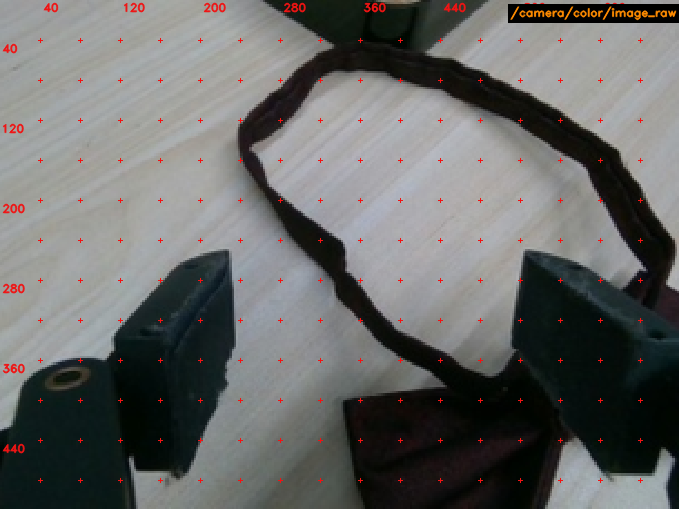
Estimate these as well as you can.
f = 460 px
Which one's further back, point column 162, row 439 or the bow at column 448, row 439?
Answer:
The bow at column 448, row 439.
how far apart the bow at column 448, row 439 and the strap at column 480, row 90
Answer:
13.8 cm.
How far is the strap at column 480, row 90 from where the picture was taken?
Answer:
19.0 cm.
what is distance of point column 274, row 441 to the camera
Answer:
13.2 cm.
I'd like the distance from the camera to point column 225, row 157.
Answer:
17.7 cm.
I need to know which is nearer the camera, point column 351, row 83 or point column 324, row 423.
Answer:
Point column 324, row 423.
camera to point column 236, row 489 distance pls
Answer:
12.6 cm.
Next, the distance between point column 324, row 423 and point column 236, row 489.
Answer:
2.9 cm.
